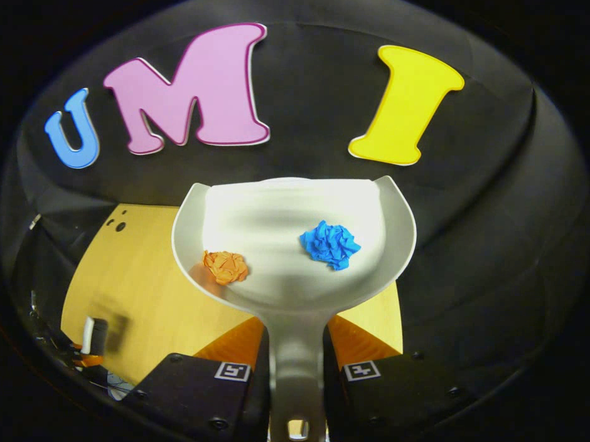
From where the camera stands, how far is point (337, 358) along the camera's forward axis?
74 millimetres

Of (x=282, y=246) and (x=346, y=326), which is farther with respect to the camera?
(x=282, y=246)

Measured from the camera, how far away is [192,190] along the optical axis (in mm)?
168

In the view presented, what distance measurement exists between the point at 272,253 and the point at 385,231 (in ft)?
0.336

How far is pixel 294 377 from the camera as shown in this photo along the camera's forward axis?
2.82 inches

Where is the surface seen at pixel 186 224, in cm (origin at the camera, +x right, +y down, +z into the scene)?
(-9.3, 0.3, 15.4)

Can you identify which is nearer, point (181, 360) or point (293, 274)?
point (181, 360)

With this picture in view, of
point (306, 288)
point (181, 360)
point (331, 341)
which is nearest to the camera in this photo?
point (181, 360)

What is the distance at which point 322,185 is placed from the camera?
0.618 feet

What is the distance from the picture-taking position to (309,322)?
0.102 metres

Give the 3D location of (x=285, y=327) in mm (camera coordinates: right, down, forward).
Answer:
(-5, 68, 98)

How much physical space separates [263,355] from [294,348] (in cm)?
1.7

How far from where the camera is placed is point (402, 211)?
0.154m

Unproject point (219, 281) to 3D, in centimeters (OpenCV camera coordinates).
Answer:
(-6.0, 5.4, 14.4)

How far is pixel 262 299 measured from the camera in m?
0.138

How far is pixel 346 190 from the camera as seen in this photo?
18.7 centimetres

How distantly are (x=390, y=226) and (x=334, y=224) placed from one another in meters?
0.051

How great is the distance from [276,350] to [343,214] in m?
0.137

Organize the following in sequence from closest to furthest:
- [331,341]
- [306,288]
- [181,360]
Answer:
[181,360] → [331,341] → [306,288]

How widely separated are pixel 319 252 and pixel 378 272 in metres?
0.052

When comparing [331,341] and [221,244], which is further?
[221,244]

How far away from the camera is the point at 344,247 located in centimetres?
15.8

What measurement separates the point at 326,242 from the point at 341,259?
0.020m
